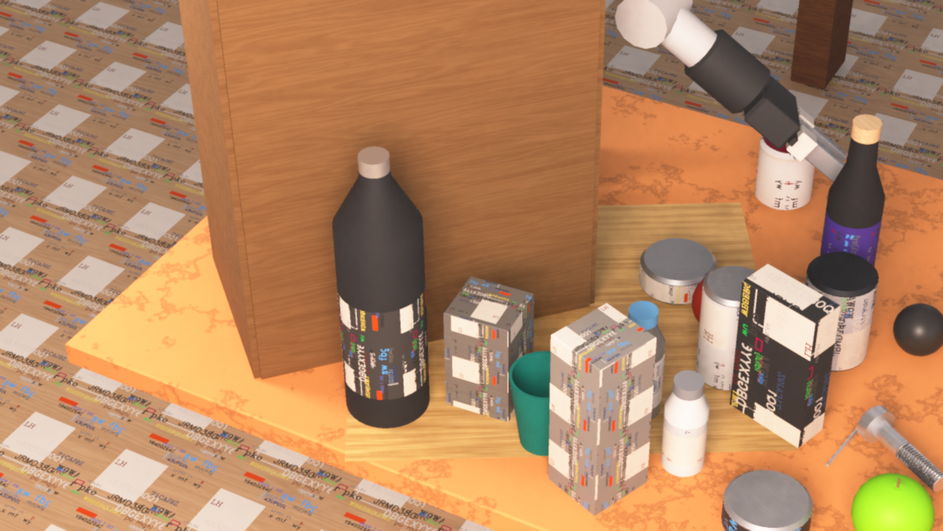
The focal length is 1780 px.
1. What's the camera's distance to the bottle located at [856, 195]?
1.88 metres.
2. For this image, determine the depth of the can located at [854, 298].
1.83 metres.
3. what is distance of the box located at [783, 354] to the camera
1.76 metres.
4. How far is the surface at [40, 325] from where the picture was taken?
2.96 metres.
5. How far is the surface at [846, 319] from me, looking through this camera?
1.85 metres.
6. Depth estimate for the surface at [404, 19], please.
1.69 metres.
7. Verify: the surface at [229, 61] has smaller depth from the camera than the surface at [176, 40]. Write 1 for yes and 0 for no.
1
